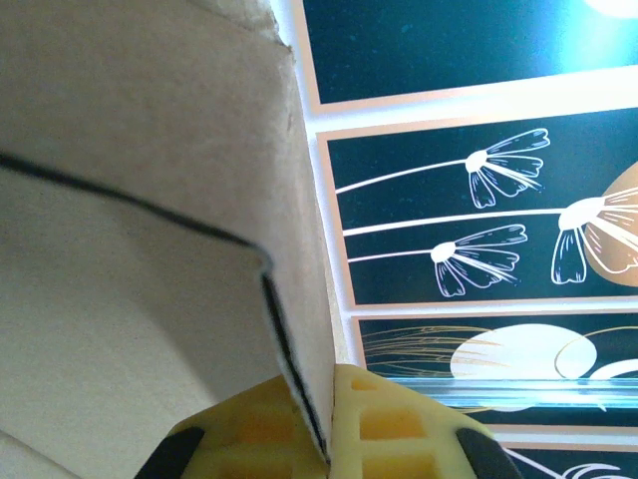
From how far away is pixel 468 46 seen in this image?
0.363 m

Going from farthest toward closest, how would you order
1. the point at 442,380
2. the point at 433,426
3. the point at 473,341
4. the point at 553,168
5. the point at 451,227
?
the point at 442,380 → the point at 473,341 → the point at 451,227 → the point at 553,168 → the point at 433,426

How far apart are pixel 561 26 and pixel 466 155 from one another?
143 mm

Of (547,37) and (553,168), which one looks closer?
(547,37)

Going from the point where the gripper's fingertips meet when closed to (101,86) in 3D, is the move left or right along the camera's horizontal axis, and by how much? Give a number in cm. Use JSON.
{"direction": "left", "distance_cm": 2.7}

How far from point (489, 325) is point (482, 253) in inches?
7.06

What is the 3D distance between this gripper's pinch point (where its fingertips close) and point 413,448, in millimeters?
37

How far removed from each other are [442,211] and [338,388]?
0.455m

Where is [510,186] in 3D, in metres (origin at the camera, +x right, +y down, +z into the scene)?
(0.230, -0.066, 0.465)

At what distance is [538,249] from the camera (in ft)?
1.748

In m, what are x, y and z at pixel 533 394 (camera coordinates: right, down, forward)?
(0.428, 0.301, 0.771)

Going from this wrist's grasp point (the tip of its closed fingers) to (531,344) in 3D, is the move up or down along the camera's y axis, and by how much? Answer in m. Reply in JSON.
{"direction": "down", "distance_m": 0.147}

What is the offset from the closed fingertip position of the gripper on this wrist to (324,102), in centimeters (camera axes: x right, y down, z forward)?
(0.6, -18.0, 31.9)

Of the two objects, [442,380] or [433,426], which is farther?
[442,380]

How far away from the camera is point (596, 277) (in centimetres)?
56.0

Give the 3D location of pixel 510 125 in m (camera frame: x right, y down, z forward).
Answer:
(0.204, -0.123, 0.413)

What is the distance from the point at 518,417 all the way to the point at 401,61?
0.709 metres

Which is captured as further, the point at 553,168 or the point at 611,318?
the point at 611,318

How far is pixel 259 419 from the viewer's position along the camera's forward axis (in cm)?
7.2

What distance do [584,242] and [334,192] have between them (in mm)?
339

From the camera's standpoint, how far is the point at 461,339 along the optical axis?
2.288 feet

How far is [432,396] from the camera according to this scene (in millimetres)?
792

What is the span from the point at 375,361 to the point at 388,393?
0.737 m

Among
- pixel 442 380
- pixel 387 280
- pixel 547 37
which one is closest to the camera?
pixel 547 37

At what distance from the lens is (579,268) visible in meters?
0.550

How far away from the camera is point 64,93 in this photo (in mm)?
44

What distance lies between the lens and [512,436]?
28.97 inches
